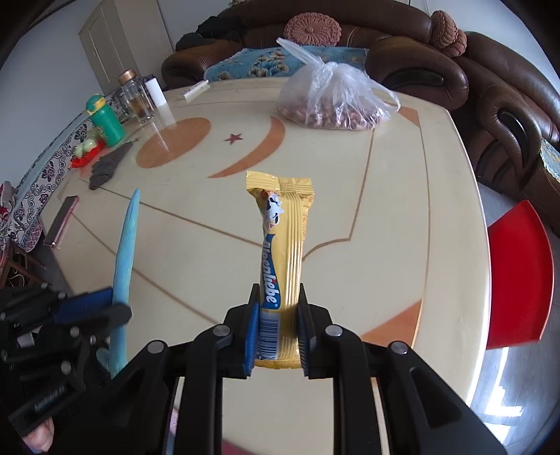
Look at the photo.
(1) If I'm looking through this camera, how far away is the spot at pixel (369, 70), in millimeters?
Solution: ~703 millimetres
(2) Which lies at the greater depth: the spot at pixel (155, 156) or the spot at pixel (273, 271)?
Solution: the spot at pixel (155, 156)
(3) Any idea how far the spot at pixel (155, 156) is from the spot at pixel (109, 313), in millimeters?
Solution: ~403 millimetres
